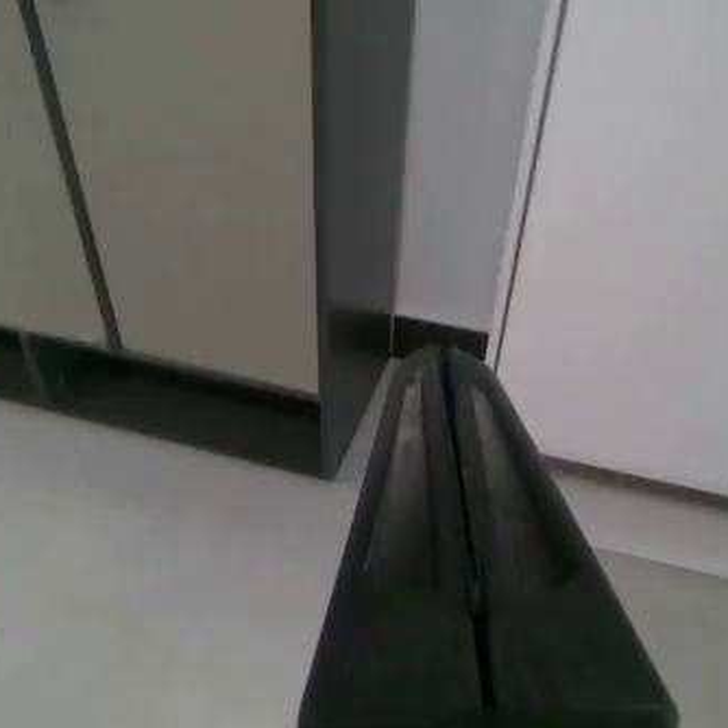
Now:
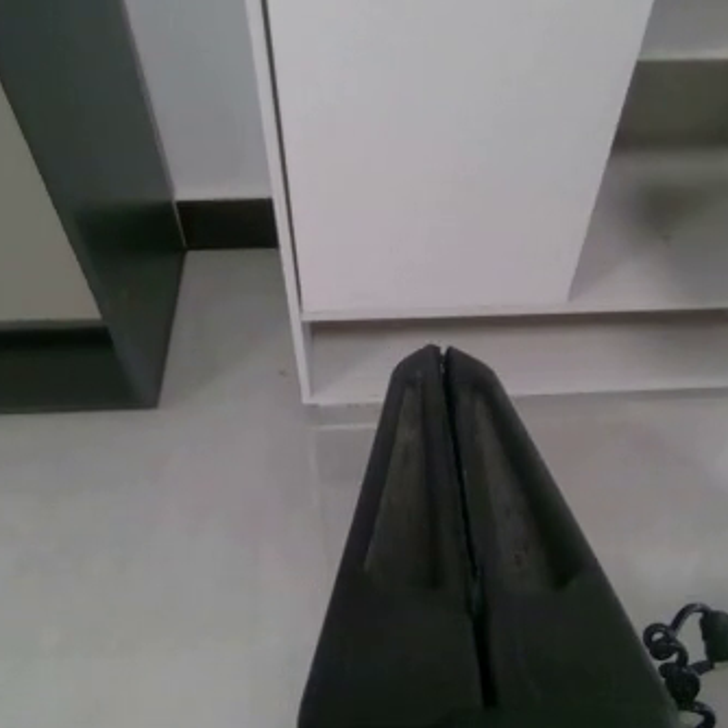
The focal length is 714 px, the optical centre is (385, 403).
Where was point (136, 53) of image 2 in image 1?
[403, 194]
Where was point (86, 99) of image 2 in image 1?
[361, 224]
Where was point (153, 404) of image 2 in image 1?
[330, 477]
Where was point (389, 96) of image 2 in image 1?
[610, 275]
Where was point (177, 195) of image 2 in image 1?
[397, 310]
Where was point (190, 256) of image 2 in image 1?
[394, 362]
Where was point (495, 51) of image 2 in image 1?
[711, 258]
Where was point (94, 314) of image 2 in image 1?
[313, 390]
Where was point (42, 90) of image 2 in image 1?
[337, 213]
